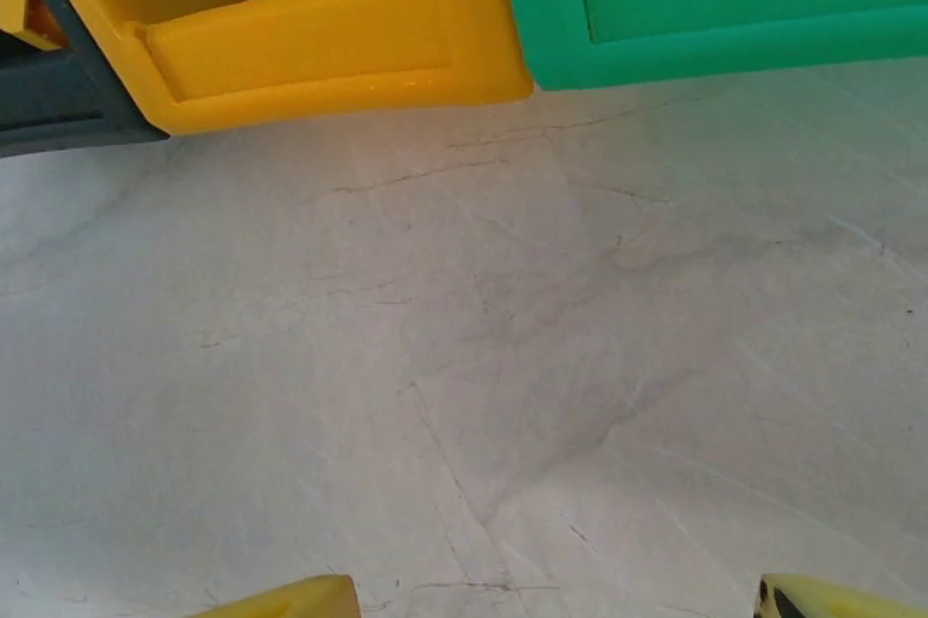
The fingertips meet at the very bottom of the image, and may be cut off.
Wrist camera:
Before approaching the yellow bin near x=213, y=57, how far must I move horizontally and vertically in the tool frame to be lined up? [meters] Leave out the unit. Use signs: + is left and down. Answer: [0.090, -0.064]
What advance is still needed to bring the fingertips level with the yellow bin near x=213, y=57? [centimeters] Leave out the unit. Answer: 12.7
